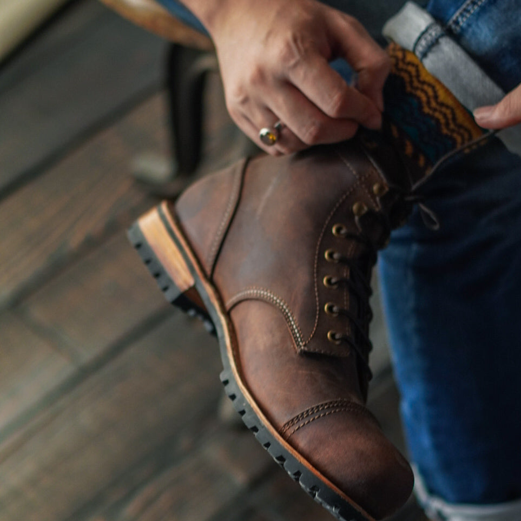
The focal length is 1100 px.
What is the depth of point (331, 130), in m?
0.786
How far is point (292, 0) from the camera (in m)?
0.790
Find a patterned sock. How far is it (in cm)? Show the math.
Pixel: (423, 116)
Edge pixels: (388, 45), (444, 155)
Span in pixels = sqrt((444 - 388)**2 + (155 - 45)**2) = 123 px
Physical span ~ 8.9 cm
Distance = focal length * physical span / span in pixels = 1100 * 8.9 / 123 = 79.6 cm
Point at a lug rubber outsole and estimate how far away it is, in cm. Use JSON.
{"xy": [200, 304], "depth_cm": 86.0}
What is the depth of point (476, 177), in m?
0.820
